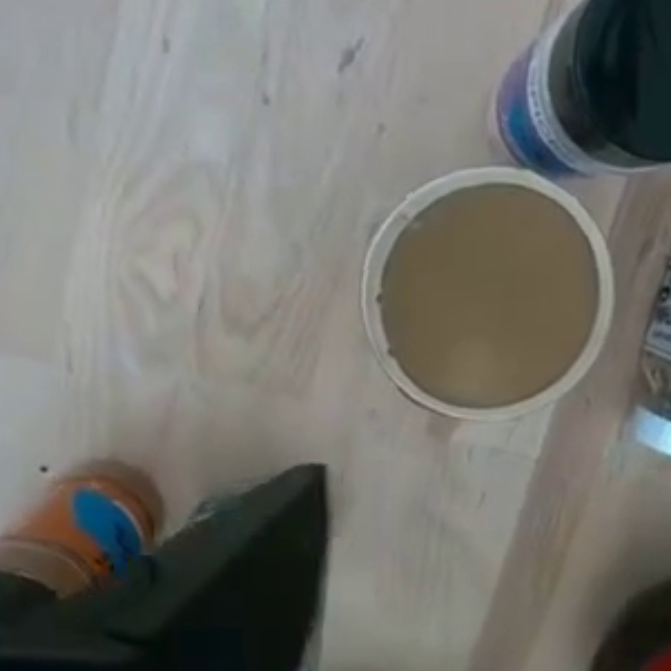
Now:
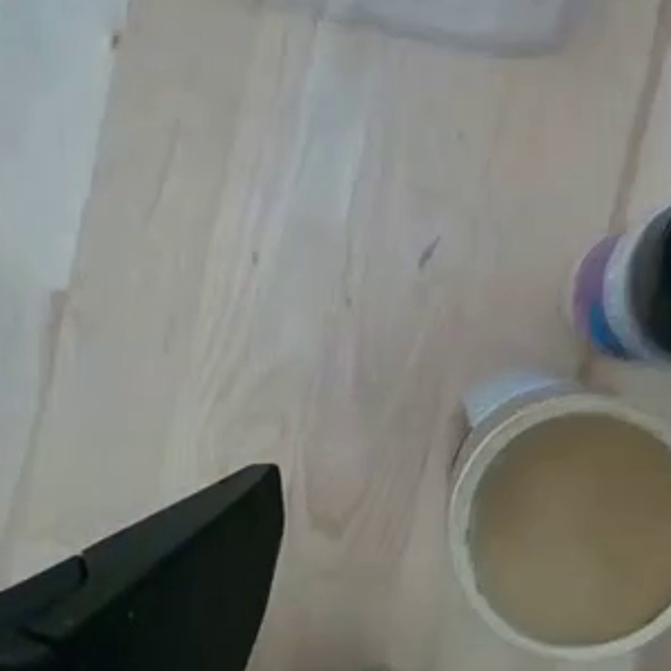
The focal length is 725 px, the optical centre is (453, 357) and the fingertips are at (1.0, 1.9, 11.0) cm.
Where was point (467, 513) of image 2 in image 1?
[378, 281]
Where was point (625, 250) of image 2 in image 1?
[553, 32]
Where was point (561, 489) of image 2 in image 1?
[472, 254]
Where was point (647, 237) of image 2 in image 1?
[577, 10]
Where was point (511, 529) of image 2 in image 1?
[421, 290]
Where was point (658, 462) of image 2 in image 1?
[568, 228]
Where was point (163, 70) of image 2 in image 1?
out of view
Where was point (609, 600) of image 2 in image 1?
[512, 365]
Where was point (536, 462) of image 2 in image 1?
[449, 227]
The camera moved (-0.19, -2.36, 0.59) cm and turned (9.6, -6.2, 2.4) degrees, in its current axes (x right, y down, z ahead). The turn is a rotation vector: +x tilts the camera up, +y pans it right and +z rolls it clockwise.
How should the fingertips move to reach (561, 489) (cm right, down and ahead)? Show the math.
In image 1: (472, 254)
Lens distortion: small
Without the rotation = (472, 254) rotated by (-9.6, 6.2, -2.4) degrees = (549, 374)
Disparity in y = 374 - 489 = -115 px
Pixels from centre = 374 - 357 = 17 px
Depth = (focal length * move down - pixels from centre * move ahead) / disparity = (725 * (-2.36) - 17 * 0.59) / (-115) = (-1711 - 10.03) / (-115) = -1721.03 / (-115) = 15.0 cm
Right of the camera = (x - centre x) * depth / focal length = (561 - 453) * 15.0 / 725 = 2.2 cm
Down from the camera = (y - centre y) * depth / focal length = (489 - 357) * 15.0 / 725 = 2.7 cm
Offset = (right, down, depth) - fingertips = (2.2, 2.7, 15.0) - (1.0, 1.9, 11.0) = (1.2, 0.8, 4.0) cm
Between the fingers? no
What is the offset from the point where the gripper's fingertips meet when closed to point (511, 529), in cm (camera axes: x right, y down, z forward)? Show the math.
In image 1: (421, 290)
Lens distortion: small
Without the rotation = (421, 290) rotated by (-9.6, 6.2, -2.4) degrees = (499, 412)
Disparity in y = 412 - 529 = -117 px
Pixels from centre = 412 - 357 = 55 px
Depth = (focal length * move down - pixels from centre * move ahead) / disparity = (725 * (-2.36) - 55 * 0.59) / (-117) = (-1711 - 32.45) / (-117) = -1743.45 / (-117) = 14.9 cm
Right of the camera = (x - centre x) * depth / focal length = (511 - 453) * 14.9 / 725 = 1.2 cm
Down from the camera = (y - centre y) * depth / focal length = (529 - 357) * 14.9 / 725 = 3.5 cm
Offset = (right, down, depth) - fingertips = (1.2, 3.5, 14.9) - (1.0, 1.9, 11.0) = (0.2, 1.6, 3.9) cm
Between the fingers? no
